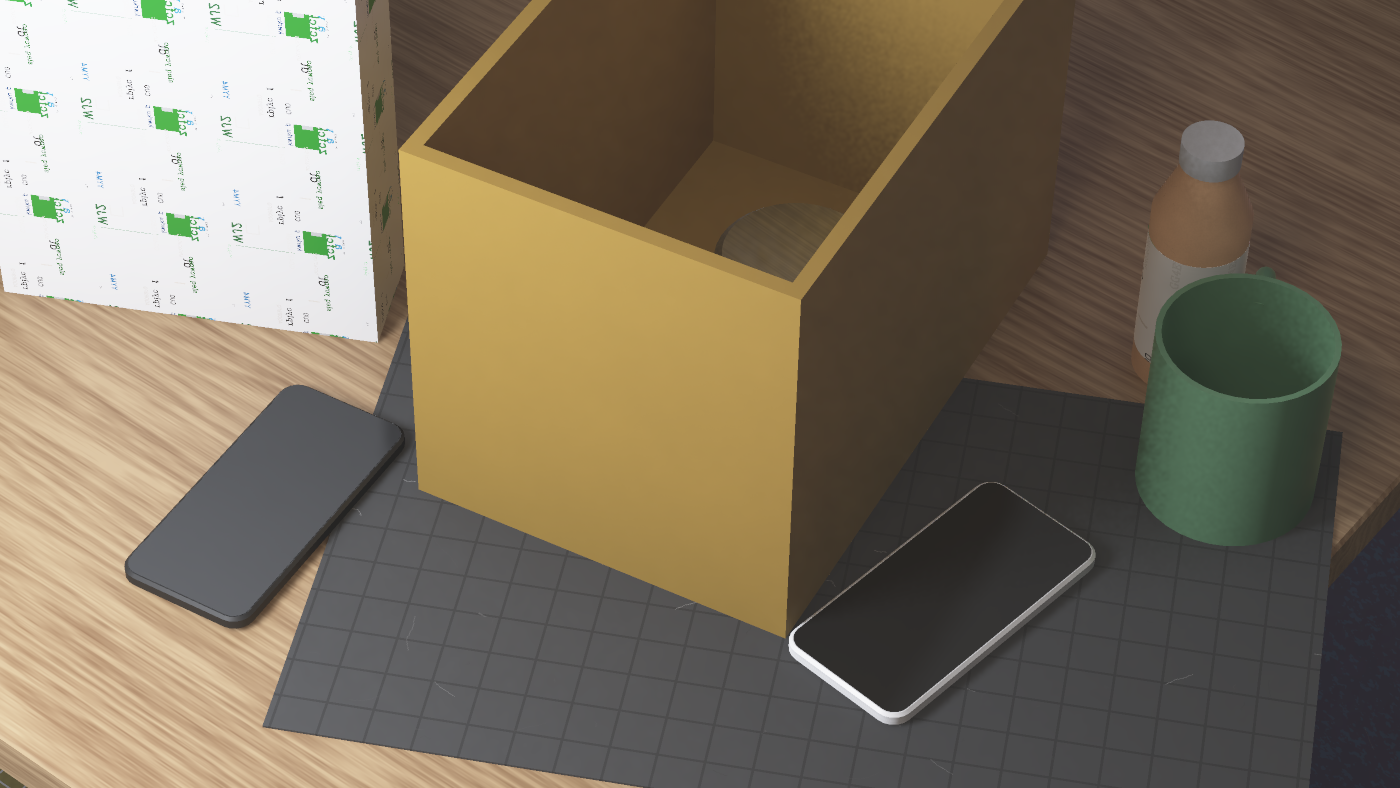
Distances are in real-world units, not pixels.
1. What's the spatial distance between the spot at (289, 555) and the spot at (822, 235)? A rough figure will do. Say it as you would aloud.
One foot.
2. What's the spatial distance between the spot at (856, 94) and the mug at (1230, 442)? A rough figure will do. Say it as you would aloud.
One foot.
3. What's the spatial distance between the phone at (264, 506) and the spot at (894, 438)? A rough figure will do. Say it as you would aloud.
One foot.
